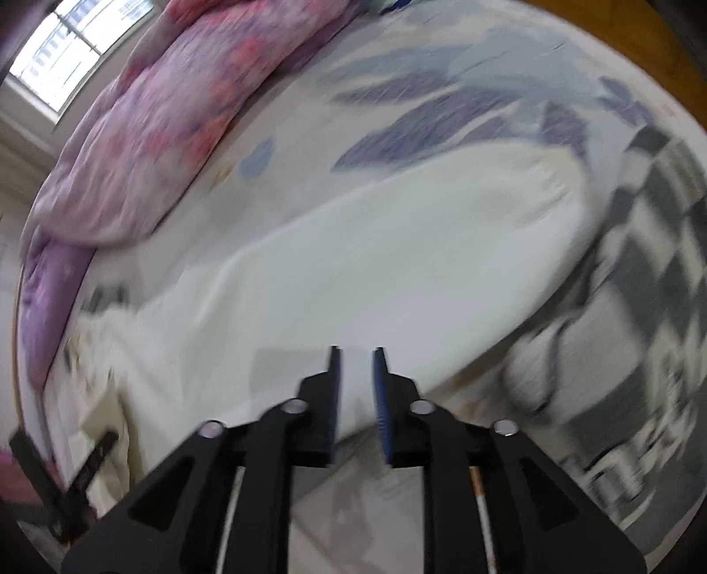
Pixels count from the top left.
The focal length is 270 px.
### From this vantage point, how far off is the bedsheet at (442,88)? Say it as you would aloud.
three hundred twenty-five millimetres

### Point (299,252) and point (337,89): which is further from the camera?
point (337,89)

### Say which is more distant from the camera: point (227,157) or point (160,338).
point (227,157)

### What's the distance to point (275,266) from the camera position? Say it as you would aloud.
three hundred millimetres

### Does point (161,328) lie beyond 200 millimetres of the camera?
yep

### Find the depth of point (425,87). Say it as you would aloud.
three hundred thirty-four millimetres

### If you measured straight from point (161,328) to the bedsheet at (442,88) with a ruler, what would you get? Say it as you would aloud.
five hundred forty-nine millimetres

